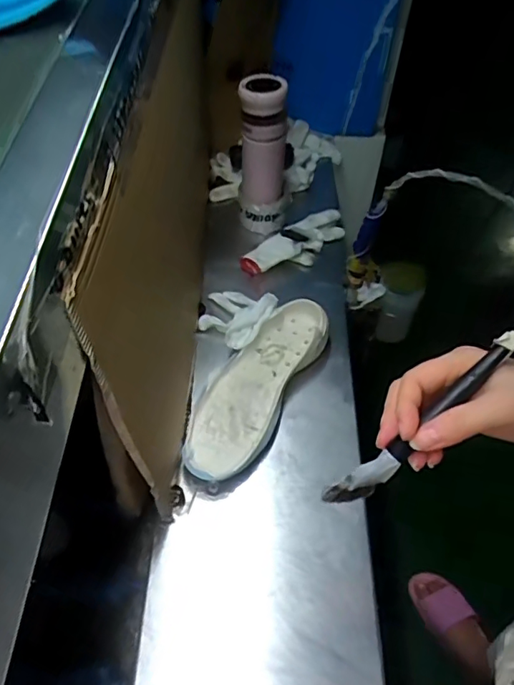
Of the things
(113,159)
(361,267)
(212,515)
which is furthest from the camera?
(361,267)

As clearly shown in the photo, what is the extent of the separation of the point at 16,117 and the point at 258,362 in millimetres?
442

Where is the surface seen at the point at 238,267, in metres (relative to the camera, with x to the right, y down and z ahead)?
(-0.030, -0.119, 0.841)

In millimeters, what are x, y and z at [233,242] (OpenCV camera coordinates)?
(-42, -176, 937)

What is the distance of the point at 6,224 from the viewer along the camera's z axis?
0.261 metres

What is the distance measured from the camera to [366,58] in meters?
1.056

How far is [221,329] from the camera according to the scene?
762mm

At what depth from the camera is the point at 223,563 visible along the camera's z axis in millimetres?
576

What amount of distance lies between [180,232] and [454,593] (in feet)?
3.208

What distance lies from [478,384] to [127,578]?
477 millimetres

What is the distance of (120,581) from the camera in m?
0.622

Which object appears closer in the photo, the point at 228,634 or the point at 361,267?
the point at 228,634

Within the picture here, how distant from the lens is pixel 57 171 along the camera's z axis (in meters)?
0.285

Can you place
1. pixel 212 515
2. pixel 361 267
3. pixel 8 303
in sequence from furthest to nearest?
1. pixel 361 267
2. pixel 212 515
3. pixel 8 303

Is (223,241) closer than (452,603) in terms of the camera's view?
Yes

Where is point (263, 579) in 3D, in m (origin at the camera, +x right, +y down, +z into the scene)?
(0.007, 0.249, 0.562)

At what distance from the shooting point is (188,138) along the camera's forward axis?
0.914m

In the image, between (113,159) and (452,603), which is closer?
(113,159)

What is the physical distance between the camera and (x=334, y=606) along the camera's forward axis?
0.551 metres

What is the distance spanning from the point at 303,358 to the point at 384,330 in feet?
0.977

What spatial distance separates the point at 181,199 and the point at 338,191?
0.365 metres

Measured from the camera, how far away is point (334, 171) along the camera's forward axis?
3.468 ft

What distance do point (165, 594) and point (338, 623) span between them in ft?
0.588
